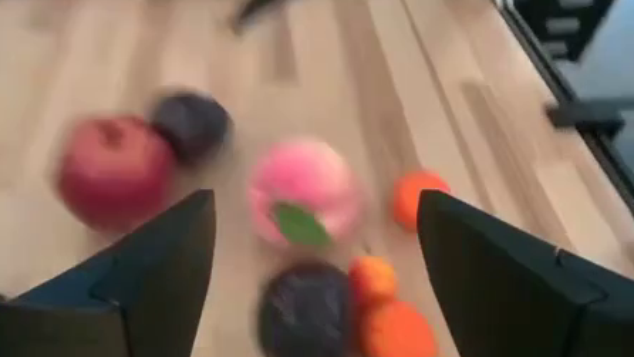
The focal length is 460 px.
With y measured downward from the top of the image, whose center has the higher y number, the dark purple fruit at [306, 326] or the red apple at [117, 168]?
The dark purple fruit.
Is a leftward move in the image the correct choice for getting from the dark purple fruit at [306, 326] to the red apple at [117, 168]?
Yes.
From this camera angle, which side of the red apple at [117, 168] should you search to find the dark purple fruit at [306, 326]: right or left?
Right.
